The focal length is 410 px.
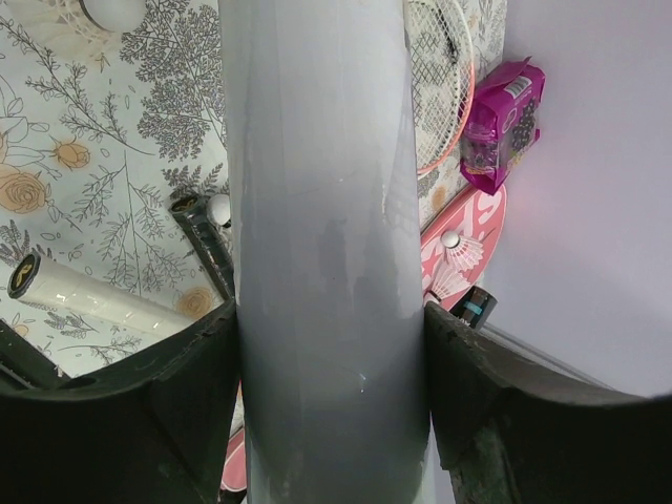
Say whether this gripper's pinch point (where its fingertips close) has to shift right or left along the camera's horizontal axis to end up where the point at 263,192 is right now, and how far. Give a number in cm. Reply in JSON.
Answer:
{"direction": "left", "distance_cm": 1.9}

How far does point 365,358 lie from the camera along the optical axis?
113 millimetres

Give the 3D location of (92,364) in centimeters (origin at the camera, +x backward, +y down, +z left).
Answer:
(-34.4, 9.3, 20.8)

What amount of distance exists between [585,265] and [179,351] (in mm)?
850

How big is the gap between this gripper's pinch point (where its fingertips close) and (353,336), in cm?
3.8

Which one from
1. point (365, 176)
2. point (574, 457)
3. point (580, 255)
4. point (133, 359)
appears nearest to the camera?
point (574, 457)

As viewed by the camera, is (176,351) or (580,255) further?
(580,255)

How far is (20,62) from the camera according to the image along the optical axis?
238mm

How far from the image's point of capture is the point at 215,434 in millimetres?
110

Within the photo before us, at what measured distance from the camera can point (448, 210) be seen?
681mm

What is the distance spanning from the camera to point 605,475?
0.050 m

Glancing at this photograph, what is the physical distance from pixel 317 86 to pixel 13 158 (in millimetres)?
244

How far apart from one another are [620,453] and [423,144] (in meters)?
0.559

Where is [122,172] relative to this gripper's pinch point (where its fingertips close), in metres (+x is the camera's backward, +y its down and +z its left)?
(-0.153, -0.081, 0.158)

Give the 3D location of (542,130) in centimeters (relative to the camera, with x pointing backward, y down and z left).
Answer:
(-67.8, -20.9, -34.2)

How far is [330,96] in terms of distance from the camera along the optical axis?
0.109 meters

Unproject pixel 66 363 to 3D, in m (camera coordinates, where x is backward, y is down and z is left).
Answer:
(-0.328, 0.087, 0.219)

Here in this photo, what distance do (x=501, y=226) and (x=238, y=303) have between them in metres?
0.818

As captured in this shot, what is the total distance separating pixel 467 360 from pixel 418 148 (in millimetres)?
530

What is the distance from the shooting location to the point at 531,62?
62.2 cm

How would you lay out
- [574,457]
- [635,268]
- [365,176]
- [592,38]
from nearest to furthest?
[574,457], [365,176], [592,38], [635,268]

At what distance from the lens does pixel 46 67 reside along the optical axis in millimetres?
247

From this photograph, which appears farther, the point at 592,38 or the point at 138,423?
the point at 592,38

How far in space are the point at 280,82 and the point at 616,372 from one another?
3.394 ft

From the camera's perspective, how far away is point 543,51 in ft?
1.975

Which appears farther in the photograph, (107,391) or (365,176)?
(365,176)

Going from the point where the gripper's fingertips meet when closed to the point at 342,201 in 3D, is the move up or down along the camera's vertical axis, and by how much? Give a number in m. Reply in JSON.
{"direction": "up", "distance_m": 0.034}
